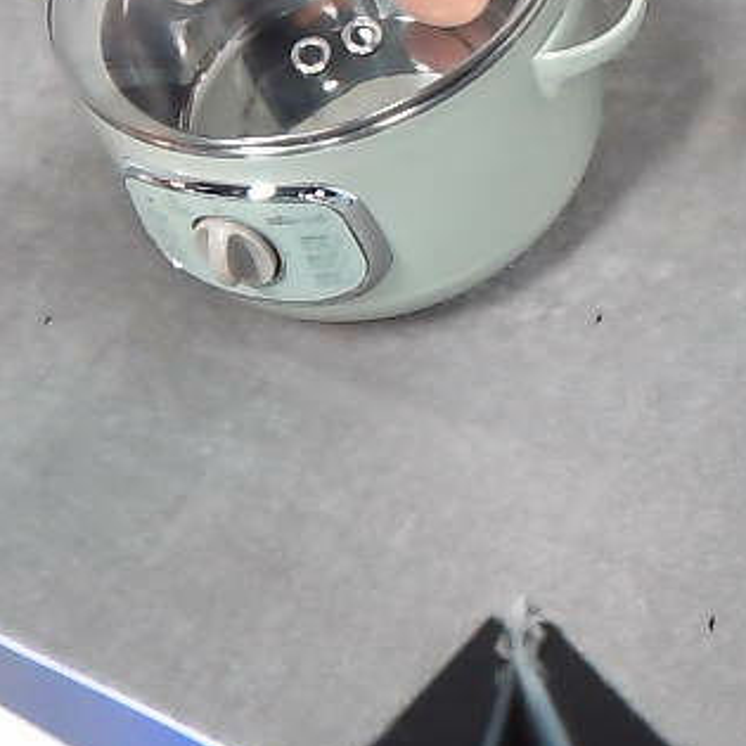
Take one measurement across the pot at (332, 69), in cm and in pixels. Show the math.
True size ≈ 23.1 cm
Edges: (79, 95), (602, 95)
Size in the image = 602 − 79 = 523 px
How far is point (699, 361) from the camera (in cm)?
50.1
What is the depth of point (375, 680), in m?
0.451
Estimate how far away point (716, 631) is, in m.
0.439
